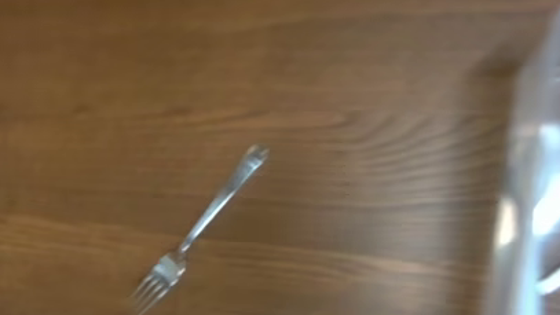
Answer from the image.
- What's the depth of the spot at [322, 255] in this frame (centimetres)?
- 39.1 centimetres.
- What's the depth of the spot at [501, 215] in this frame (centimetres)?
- 37.6 centimetres.
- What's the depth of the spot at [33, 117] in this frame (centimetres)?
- 45.3 centimetres.
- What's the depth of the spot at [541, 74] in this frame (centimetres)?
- 38.7 centimetres.
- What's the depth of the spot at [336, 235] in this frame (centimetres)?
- 39.2 centimetres.
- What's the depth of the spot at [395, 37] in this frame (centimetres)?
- 40.9 centimetres.
